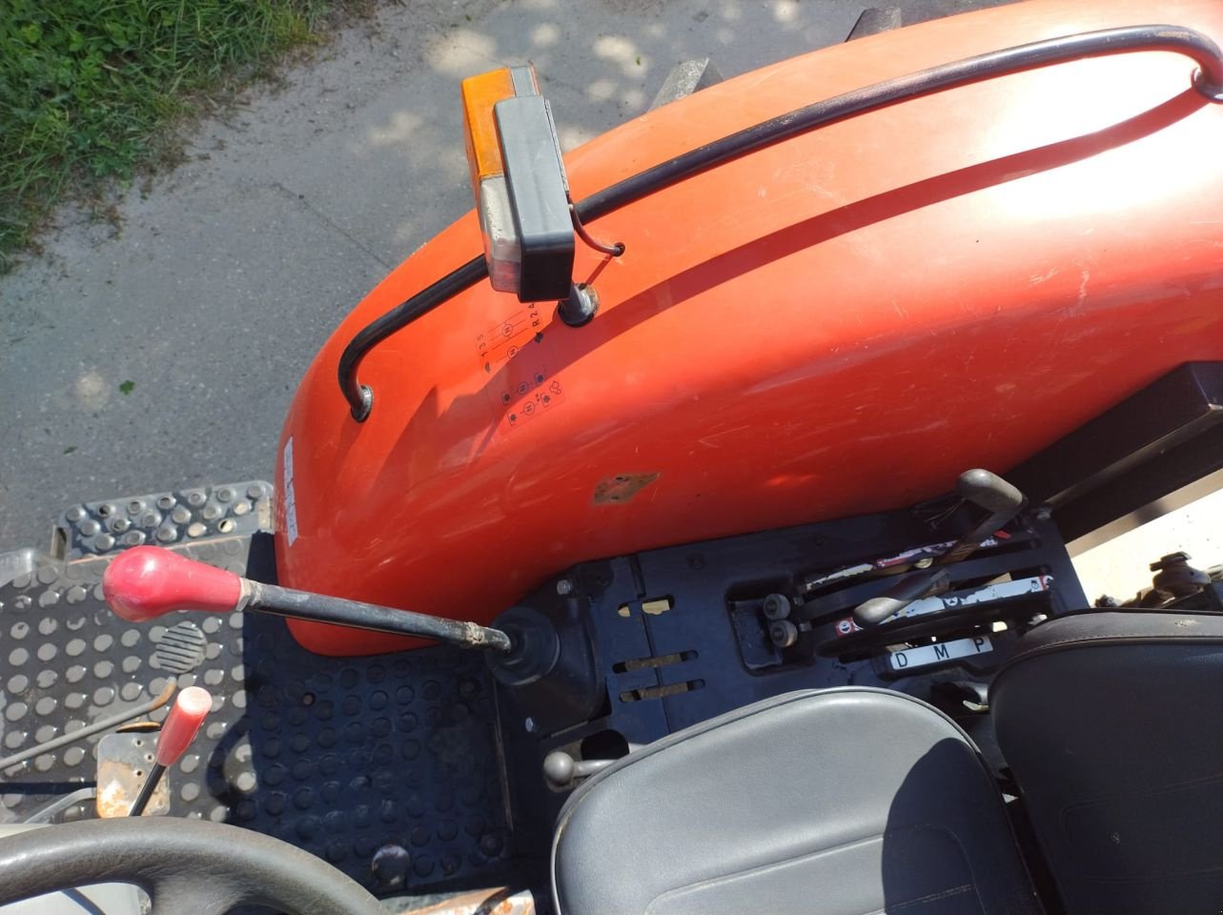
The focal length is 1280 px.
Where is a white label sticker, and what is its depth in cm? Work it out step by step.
Position in the image: (290, 493)
Opposite edges: (289, 437), (291, 544)
Apparent size = sqrt((291 - 289)^2 + (544 - 437)^2) = 107 px
True size ≈ 11.1 cm
Distance = focal length * true size / apparent size = 1280 * 11.1 / 107 = 132.8 cm
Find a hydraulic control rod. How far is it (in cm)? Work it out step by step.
Position in the image: (230, 591)
Opposite edges: (105, 577), (509, 639)
Apparent size = sqrt((509 - 105)^2 + (639 - 577)^2) = 409 px
True size ≈ 30.7 cm
Distance = focal length * true size / apparent size = 1280 * 30.7 / 409 = 96.1 cm
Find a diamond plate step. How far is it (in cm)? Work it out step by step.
Position in the image: (165, 518)
Opposite edges: (57, 534), (271, 501)
Apparent size = sqrt((271 - 57)^2 + (534 - 501)^2) = 217 px
True size ≈ 25.7 cm
Distance = focal length * true size / apparent size = 1280 * 25.7 / 217 = 151.6 cm
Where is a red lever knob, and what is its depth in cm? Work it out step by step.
Position in the image: (167, 585)
Opposite edges: (102, 581), (241, 590)
Apparent size = sqrt((241 - 102)^2 + (590 - 581)^2) = 139 px
True size ≈ 10.2 cm
Distance = focal length * true size / apparent size = 1280 * 10.2 / 139 = 93.9 cm
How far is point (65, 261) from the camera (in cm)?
201.8
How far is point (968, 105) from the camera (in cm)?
117.0
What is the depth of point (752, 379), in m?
1.129
